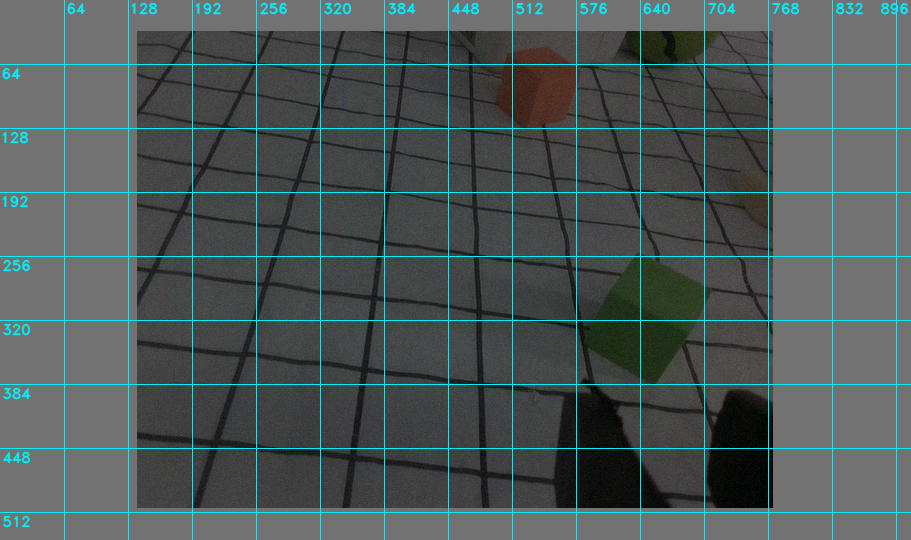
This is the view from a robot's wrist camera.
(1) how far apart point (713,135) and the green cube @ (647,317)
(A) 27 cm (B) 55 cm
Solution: A
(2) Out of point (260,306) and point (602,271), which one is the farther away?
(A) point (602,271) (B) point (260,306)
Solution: A
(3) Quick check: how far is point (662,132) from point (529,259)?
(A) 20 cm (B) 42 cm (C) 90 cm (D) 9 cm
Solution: A
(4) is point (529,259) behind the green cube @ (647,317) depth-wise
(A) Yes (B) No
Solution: A
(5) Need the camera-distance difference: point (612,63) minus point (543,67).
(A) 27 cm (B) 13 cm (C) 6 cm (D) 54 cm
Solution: B
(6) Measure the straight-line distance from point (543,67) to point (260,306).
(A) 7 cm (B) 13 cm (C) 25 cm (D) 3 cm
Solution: C
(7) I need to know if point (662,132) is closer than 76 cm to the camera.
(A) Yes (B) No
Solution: A
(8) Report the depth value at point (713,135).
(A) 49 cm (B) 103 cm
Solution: A
